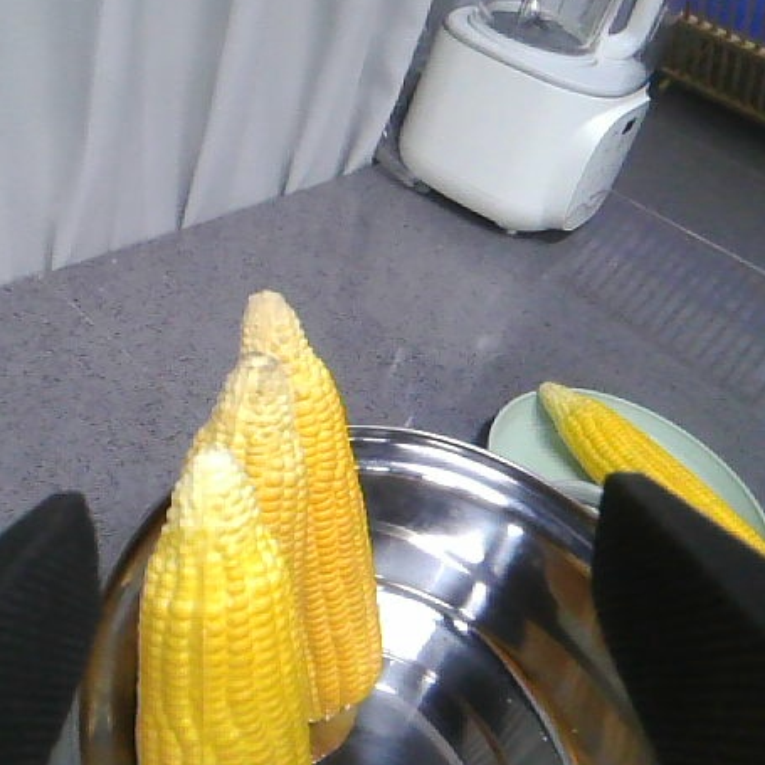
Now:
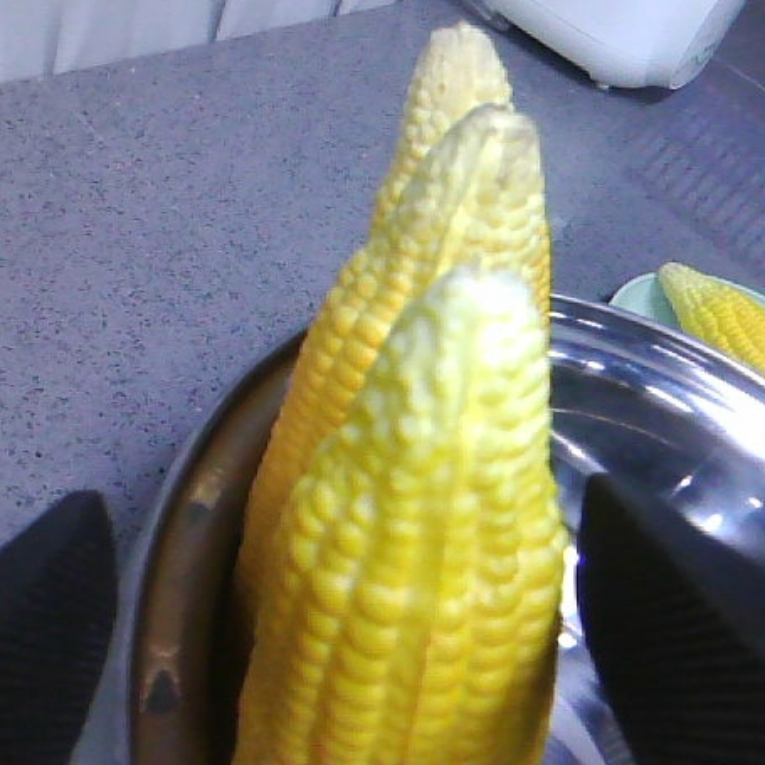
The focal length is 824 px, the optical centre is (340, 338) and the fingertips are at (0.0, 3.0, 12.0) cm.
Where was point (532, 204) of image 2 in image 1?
[280, 400]
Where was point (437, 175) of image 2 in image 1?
[229, 389]
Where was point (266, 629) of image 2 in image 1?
[141, 639]
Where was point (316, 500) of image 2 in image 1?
[153, 564]
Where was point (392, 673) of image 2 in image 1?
[190, 645]
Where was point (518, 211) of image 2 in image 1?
[271, 405]
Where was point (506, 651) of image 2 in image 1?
[245, 630]
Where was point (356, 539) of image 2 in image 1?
[169, 580]
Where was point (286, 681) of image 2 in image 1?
[148, 660]
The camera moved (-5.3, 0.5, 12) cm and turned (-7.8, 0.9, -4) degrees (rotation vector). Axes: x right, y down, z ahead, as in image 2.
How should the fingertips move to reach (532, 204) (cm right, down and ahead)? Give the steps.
In image 1: (280, 400)
Lens distortion: small
Corrected for the turn = (280, 400) rotated by (7.8, -0.9, 4) degrees = (267, 283)
Shift in x = 267 − 532 = -265 px
Pixels from centre = 267 − 340 = -73 px
Depth = (focal length × move right − pixels from centre × move ahead) / shift = (824 × (-5.3) − (-73) × 12) / (-265) = (-4367.2 − (-876)) / (-265) = -3491.2 / (-265) = 13.2 cm
Right of the camera = (x − centre x) × depth / focal length = (532 − 340) × 13.2 / 824 = 3.1 cm
Down from the camera = (y − centre y) × depth / focal length = (204 − 338) × 13.2 / 824 = -2.1 cm
Offset = (right, down, depth) − fingertips = (3.1, -2.1, 13.2) − (0.0, 3.0, 12.0) = (3.1, -5.1, 1.2) cm
Is that point where the fingertips would close? no
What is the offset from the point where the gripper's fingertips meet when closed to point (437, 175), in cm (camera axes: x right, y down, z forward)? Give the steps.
In image 1: (229, 389)
Lens distortion: small
Corrected for the turn = (229, 389) rotated by (7.8, -0.9, 4) degrees = (216, 268)
Shift in x = 216 − 437 = -221 px
Pixels from centre = 216 − 340 = -124 px
Depth = (focal length × move right − pixels from centre × move ahead) / shift = (824 × (-5.3) − (-124) × 12) / (-221) = (-4367.2 − (-1488)) / (-221) = -2879.2 / (-221) = 13.0 cm
Right of the camera = (x − centre x) × depth / focal length = (437 − 340) × 13.0 / 824 = 1.5 cm
Down from the camera = (y − centre y) × depth / focal length = (175 − 338) × 13.0 / 824 = -2.6 cm
Offset = (right, down, depth) − fingertips = (1.5, -2.6, 13.0) − (0.0, 3.0, 12.0) = (1.5, -5.6, 1.0) cm
Is that point where the fingertips would close? no
